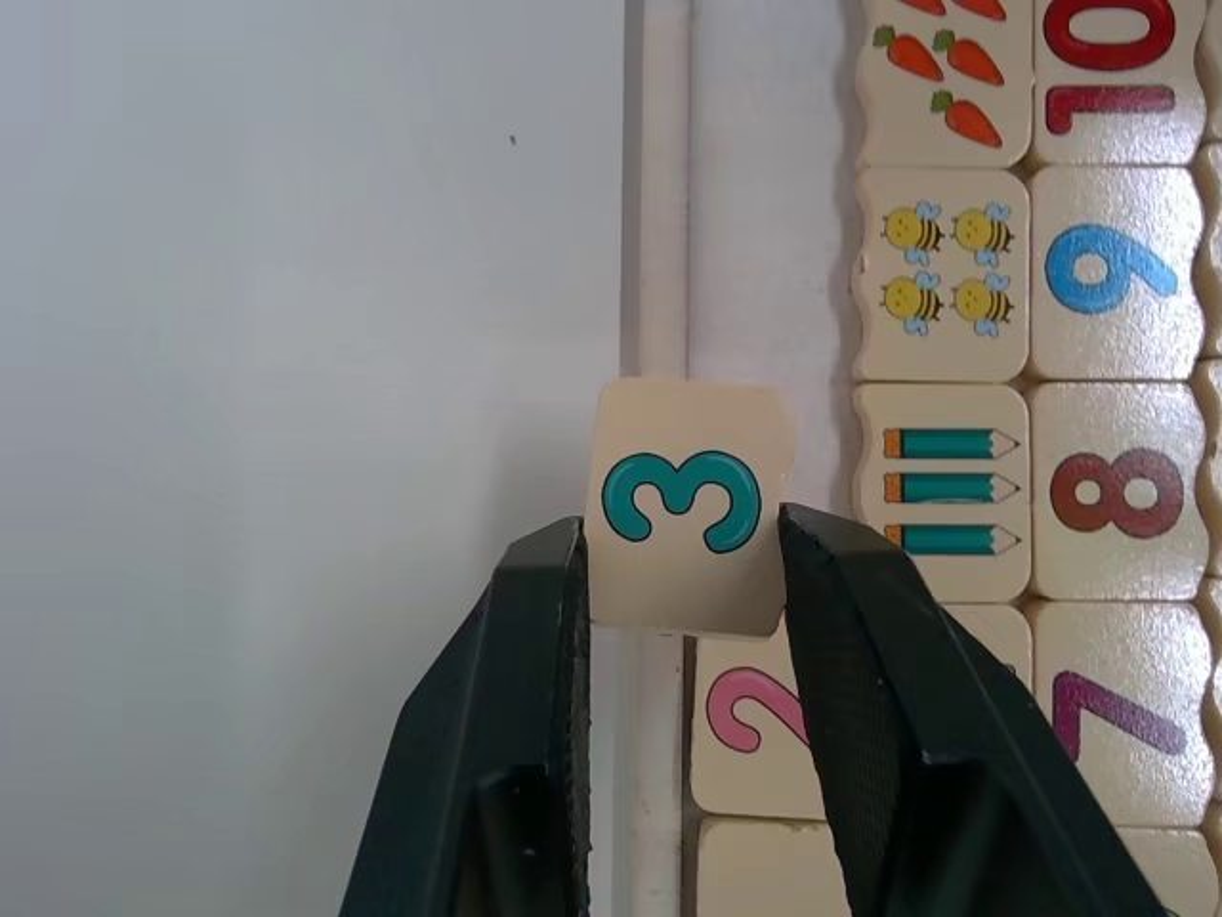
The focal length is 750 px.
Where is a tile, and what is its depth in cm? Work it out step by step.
Position in the image: (1117, 449)
Edge pixels: (1117, 384), (1120, 598)
Apparent span = √((1120 − 1117)² + (598 − 384)²) = 214 px
Physical span ≈ 3.5 cm
Distance = focal length × physical span / apparent span = 750 × 3.5 / 214 = 12.3 cm
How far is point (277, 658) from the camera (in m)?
0.129
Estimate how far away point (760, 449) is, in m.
0.099
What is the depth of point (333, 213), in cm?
13.2
